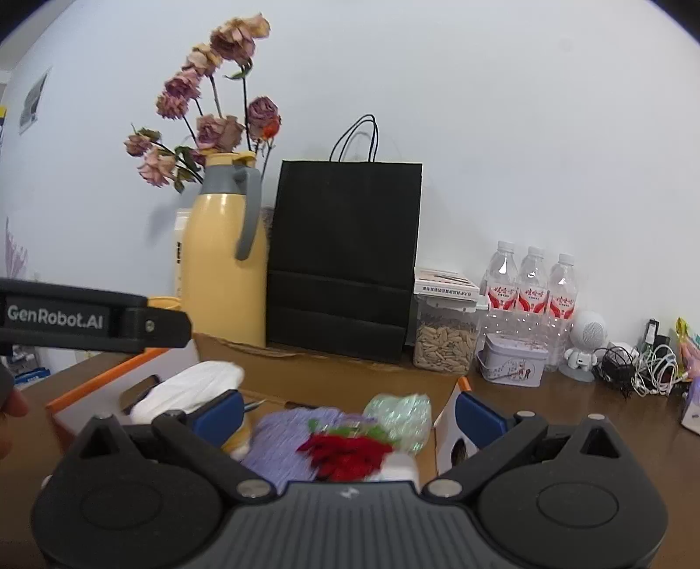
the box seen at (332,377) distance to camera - 14 inches
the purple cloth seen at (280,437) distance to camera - 10 inches
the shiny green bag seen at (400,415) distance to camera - 11 inches
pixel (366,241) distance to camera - 20 inches
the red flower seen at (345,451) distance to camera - 7 inches
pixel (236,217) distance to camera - 16 inches
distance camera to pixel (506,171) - 20 inches
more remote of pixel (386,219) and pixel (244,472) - Pixel (386,219)
